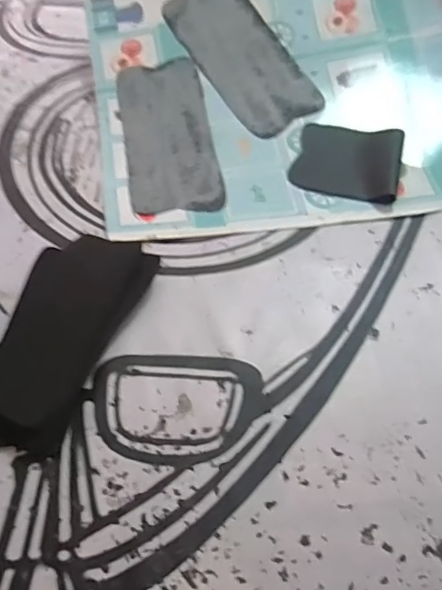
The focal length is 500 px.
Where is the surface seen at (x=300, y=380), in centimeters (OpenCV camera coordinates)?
(6.4, 7.0, 39.9)

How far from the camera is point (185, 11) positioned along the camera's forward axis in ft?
2.180

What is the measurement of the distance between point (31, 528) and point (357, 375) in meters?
0.273

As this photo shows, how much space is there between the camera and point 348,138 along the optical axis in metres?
0.586

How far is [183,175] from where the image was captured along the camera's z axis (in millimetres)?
549

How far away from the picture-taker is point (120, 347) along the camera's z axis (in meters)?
0.403

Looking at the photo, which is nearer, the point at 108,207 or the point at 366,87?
the point at 108,207

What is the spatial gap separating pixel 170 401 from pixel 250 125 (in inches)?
14.12

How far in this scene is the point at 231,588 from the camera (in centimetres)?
29.8

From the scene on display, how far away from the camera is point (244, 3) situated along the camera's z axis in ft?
2.176

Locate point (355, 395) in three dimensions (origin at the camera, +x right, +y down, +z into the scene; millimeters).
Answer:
(109, 82, 396)

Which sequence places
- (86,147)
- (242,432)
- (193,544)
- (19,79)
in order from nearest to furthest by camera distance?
(193,544) → (242,432) → (86,147) → (19,79)

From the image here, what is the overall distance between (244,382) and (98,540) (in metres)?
0.160

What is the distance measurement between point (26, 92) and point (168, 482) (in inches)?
20.58

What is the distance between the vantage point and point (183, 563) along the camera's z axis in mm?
305

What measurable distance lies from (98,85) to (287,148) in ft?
0.784

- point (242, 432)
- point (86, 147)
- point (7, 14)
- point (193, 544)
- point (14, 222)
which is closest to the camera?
point (193, 544)

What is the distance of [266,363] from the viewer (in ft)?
1.336

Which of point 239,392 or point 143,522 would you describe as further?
point 239,392

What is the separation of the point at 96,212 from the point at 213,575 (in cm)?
35.5

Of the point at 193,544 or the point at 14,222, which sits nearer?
the point at 193,544

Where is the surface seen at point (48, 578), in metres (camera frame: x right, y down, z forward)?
(-0.110, 0.181, 0.296)

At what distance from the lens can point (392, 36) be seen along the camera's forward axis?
638mm
